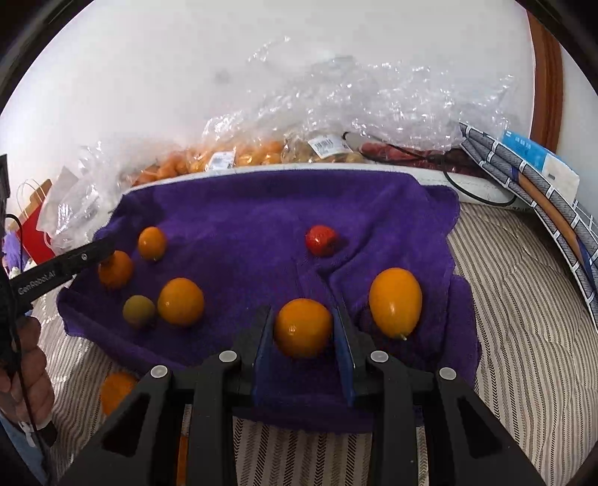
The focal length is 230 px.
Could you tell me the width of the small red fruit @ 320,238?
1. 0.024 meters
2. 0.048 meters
1
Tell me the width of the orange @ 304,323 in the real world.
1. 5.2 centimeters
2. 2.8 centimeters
2
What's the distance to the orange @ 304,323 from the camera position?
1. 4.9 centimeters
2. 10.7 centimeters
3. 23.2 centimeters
2
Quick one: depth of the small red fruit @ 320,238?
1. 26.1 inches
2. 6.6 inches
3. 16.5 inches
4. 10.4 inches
2
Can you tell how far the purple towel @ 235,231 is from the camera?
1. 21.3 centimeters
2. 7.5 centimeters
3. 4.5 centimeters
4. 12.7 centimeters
1
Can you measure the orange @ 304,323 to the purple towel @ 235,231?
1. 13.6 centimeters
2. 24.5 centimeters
1
